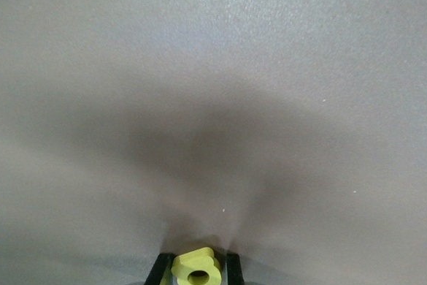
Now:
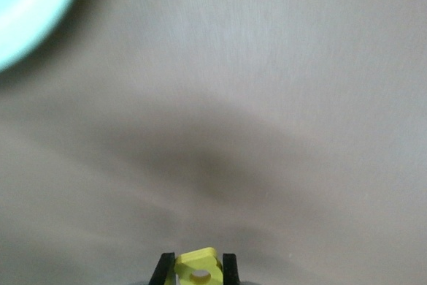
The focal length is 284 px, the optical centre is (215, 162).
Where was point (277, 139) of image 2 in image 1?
[343, 8]
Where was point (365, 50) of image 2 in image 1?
out of view
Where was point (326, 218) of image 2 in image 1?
[411, 135]
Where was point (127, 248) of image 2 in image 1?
[129, 189]
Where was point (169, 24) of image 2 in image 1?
out of view
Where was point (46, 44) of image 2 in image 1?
out of view
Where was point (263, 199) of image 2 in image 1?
[319, 107]
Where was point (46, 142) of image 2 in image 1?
[0, 29]
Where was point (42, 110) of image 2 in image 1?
out of view
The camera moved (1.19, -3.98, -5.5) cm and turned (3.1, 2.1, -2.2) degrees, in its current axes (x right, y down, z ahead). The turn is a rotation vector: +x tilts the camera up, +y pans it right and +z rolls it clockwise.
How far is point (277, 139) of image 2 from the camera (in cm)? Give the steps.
Same point in image 1: (343, 8)
Lens distortion: small
Corrected for the turn = (343, 8) rotated by (-3.1, -2.1, 2.2) degrees = (333, 34)
Shift in y = 34 − 139 = -105 px
Pixels from centre = 34 − 162 = -128 px
Depth = (focal length × move down − pixels from centre × move ahead) ÷ shift = (284 × (-3.98) − (-128) × (-5.5)) ÷ (-105) = (-1130.32 − 704) ÷ (-105) = -1834.32 ÷ (-105) = 17.5 cm
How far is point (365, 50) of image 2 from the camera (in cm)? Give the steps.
Same point in image 1: out of view, so can't triangulate
Depth by eye ≈ 15.8 cm
